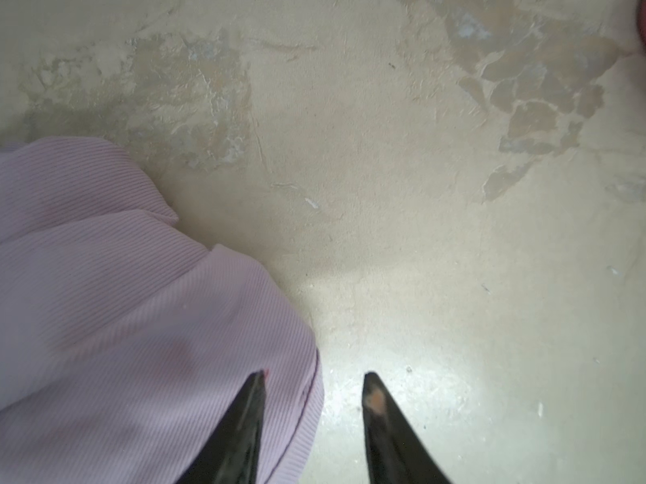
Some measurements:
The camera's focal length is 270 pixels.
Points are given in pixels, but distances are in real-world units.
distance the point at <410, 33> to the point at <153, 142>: 17.2 centimetres
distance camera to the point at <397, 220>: 17.1 centimetres
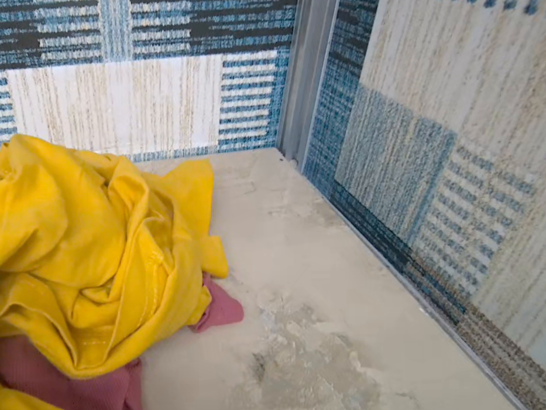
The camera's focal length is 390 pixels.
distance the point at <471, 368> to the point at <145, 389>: 21.6 centimetres
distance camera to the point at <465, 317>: 38.8 centimetres
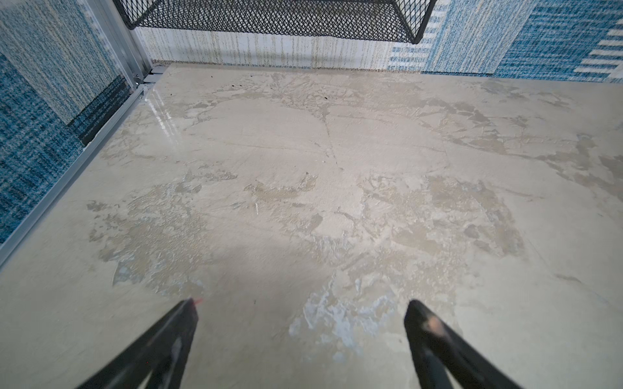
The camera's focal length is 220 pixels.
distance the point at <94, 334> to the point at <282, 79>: 34.2 centimetres
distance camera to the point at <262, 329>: 15.0 centimetres
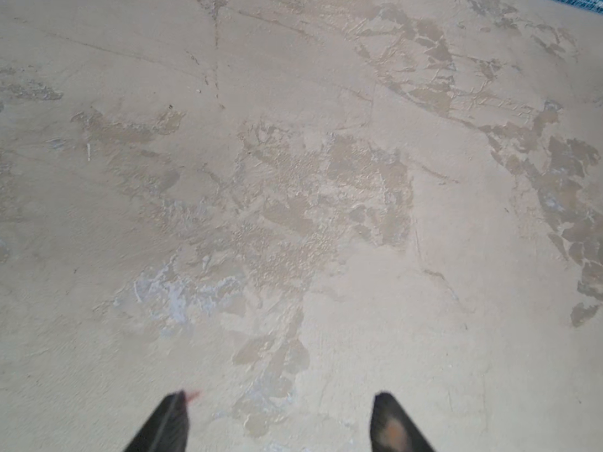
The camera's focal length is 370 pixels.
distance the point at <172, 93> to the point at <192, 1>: 8.8 centimetres
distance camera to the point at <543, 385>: 29.3 centimetres
